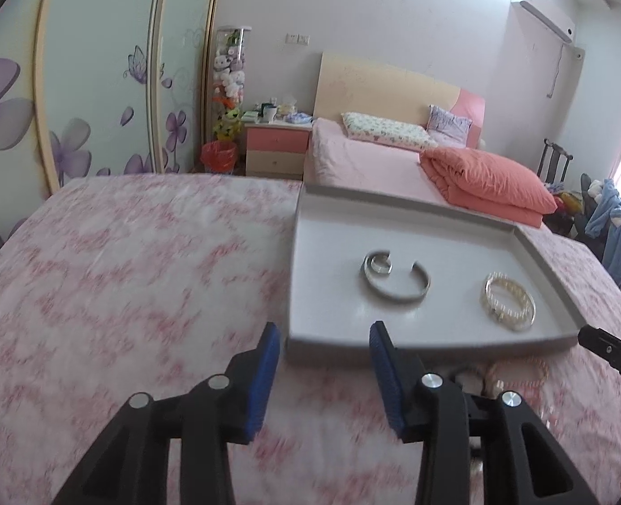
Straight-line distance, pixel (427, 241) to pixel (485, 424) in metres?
0.274 metres.

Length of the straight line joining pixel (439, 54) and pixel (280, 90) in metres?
1.343 metres.

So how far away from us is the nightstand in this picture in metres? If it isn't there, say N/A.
1.823 metres.

